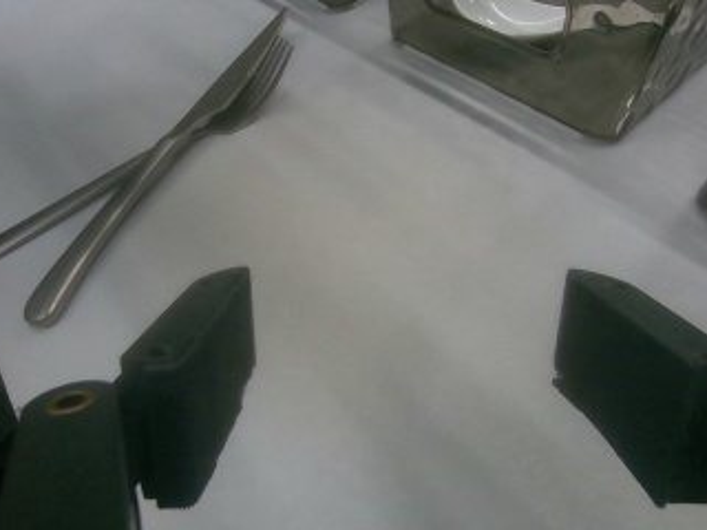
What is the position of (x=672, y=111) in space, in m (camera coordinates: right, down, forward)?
(0.153, -0.074, 0.226)

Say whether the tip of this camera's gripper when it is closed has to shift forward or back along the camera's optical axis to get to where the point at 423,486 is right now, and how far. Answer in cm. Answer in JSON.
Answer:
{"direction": "forward", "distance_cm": 3.9}

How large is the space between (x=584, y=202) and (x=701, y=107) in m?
0.085

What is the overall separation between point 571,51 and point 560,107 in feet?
0.092

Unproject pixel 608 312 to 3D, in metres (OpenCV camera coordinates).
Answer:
(0.044, 0.008, 0.081)

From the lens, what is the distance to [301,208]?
0.736 feet

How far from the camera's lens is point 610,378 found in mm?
82

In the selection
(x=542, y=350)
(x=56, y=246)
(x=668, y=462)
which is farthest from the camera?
(x=56, y=246)

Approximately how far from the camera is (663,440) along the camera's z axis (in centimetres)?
7.0

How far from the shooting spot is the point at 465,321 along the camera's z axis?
0.594 ft

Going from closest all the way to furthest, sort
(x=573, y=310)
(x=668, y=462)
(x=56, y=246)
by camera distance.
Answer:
(x=668, y=462) < (x=573, y=310) < (x=56, y=246)

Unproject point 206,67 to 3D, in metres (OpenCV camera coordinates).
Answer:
(-0.092, -0.124, 0.302)

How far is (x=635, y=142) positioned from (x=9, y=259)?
11.83 inches

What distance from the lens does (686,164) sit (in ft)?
0.680

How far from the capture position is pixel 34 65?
1.085 ft

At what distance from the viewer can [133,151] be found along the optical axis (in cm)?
26.6

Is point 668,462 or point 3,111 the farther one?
point 3,111

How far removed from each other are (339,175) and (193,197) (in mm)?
73

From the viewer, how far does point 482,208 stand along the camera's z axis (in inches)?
8.25

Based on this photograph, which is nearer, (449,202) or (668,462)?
(668,462)

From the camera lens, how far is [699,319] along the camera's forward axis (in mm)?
168

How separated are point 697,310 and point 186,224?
21.4 centimetres

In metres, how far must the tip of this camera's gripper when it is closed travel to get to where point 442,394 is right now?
0.070

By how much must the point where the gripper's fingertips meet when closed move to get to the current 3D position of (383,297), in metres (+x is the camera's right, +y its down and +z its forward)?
(0.001, 0.006, 0.080)

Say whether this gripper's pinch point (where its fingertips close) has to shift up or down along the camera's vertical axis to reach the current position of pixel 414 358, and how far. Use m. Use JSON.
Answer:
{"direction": "down", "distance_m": 0.028}

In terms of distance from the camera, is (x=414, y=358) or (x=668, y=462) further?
(x=414, y=358)

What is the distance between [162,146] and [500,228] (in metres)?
0.172
